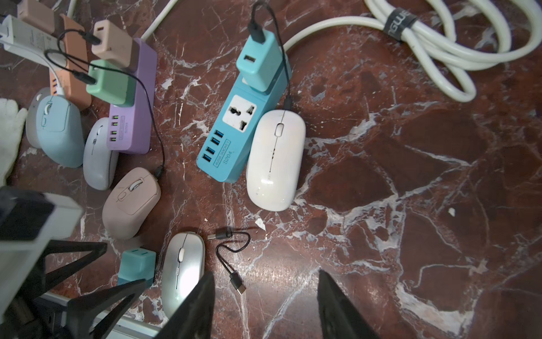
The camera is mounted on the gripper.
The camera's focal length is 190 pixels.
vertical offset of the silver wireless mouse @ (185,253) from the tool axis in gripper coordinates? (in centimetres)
It's 11.0 cm down in the gripper's frame.
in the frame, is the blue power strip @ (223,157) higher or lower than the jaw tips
The blue power strip @ (223,157) is higher in the frame.
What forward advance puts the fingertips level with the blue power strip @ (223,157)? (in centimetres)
Approx. 14.9 cm.
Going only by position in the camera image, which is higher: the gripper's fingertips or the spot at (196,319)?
The gripper's fingertips are higher in the camera image.
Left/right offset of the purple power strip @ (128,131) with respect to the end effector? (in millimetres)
Roughly 198 mm left.
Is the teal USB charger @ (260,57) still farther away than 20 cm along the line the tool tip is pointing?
no
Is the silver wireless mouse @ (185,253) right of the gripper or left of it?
Left, judging by the image.
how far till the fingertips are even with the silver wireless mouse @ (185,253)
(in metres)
The silver wireless mouse @ (185,253): 0.111 m.
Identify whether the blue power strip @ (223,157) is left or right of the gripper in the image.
Hmm, left.
